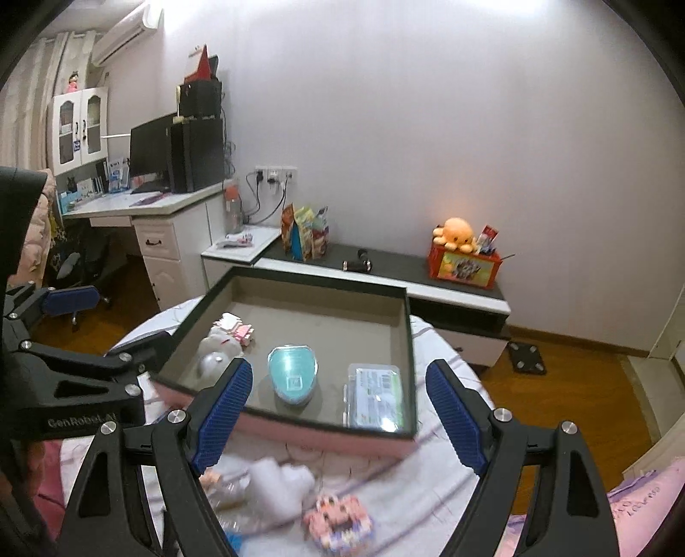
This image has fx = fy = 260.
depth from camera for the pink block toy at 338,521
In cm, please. That's 15.4 cm.
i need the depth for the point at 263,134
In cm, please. Approximately 115.7 cm.
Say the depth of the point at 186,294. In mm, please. Approximately 1142 mm.
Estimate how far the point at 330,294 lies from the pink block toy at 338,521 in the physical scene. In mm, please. I'd say 310 mm.
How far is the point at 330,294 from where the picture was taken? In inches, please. 15.9 in, roughly.
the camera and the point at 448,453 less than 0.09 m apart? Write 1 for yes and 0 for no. 0
